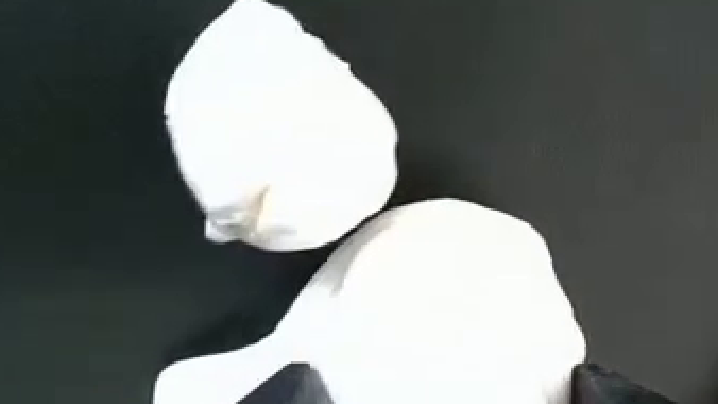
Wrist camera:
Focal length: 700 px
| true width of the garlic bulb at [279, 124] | 0.033 metres |
